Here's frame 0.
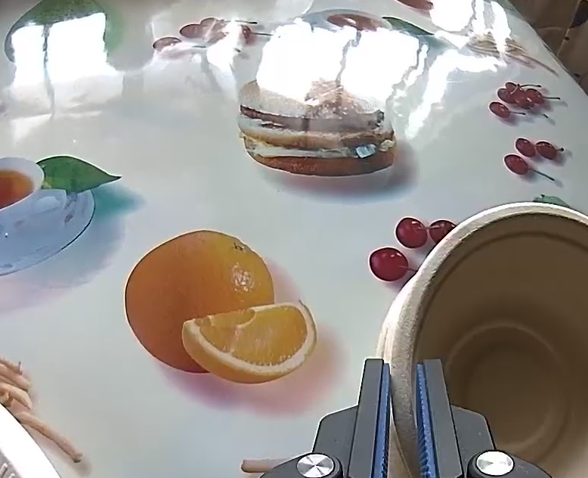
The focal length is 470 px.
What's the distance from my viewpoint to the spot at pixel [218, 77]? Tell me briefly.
It's roughly 27.0 cm from the lens.

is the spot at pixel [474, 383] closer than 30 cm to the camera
yes

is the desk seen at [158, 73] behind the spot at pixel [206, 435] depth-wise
yes

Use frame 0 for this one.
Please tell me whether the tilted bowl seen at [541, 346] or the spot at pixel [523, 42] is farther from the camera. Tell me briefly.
The spot at pixel [523, 42].

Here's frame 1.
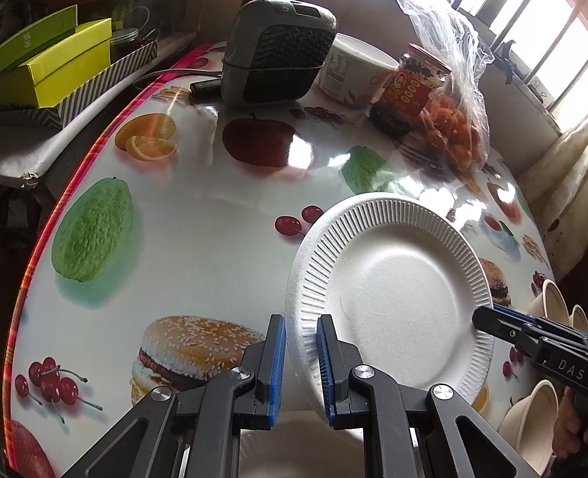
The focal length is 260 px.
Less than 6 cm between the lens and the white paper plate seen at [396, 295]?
no

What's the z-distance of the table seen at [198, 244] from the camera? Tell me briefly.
I'd say 17.3 cm.

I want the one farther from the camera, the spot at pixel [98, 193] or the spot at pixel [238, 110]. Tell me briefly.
The spot at pixel [238, 110] is more distant.

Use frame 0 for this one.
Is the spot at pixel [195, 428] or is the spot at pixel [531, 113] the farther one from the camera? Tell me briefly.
That's the spot at pixel [531, 113].

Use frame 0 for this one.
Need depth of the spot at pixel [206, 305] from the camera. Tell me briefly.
Estimated at 19.3 cm.

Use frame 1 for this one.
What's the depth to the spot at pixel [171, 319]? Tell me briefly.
Close to 14.3 cm.

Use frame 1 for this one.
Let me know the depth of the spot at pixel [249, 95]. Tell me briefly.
Its depth is about 24.0 cm.

